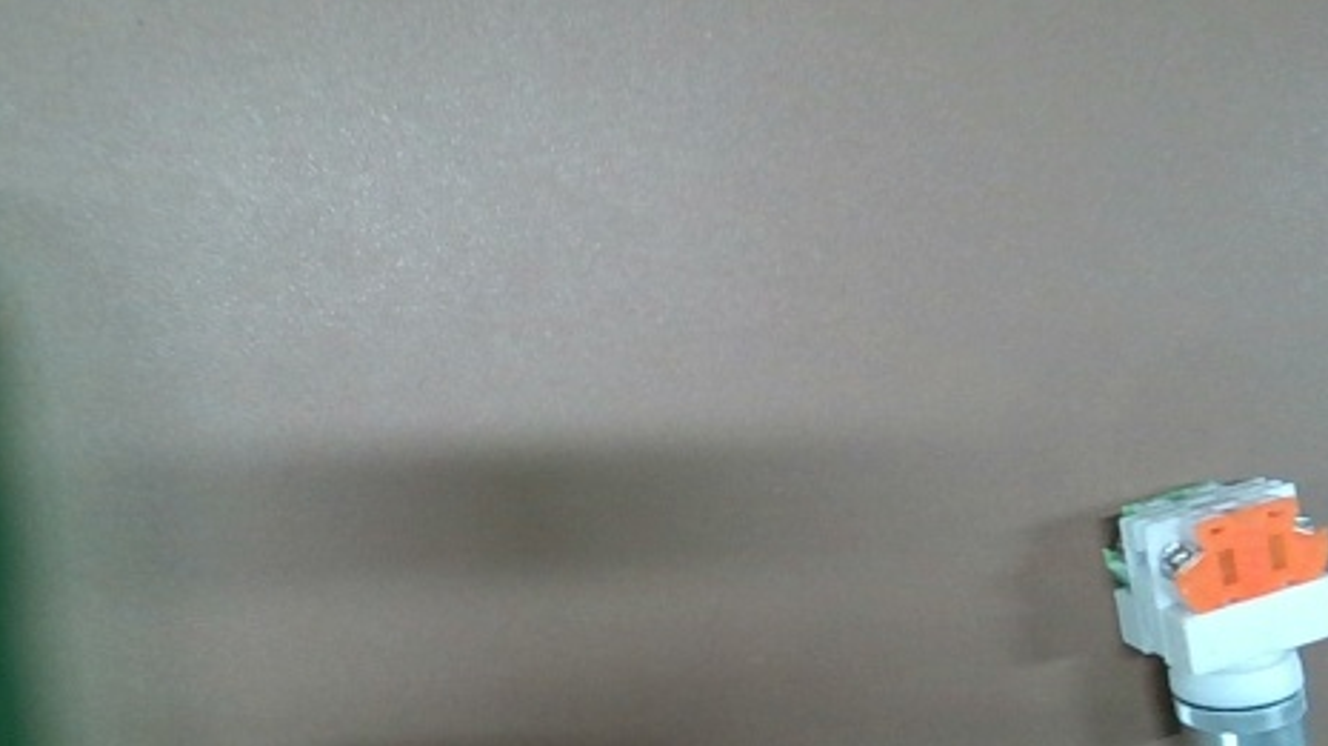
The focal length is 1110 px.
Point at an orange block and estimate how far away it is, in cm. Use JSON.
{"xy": [1255, 550], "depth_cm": 24.1}
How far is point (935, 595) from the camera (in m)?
0.264
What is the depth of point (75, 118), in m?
0.230
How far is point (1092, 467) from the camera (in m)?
0.263
